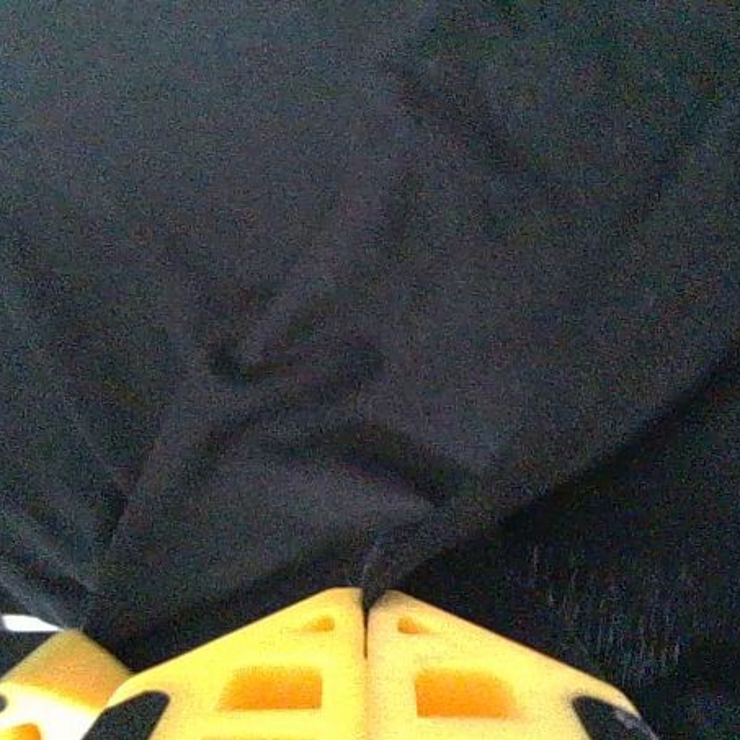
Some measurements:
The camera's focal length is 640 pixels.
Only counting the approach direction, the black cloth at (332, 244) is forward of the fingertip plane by 11.4 cm.
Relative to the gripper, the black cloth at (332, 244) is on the left.
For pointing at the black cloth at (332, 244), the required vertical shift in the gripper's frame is up.
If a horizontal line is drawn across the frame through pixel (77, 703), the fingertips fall above it.
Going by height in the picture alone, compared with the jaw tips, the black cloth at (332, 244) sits higher.
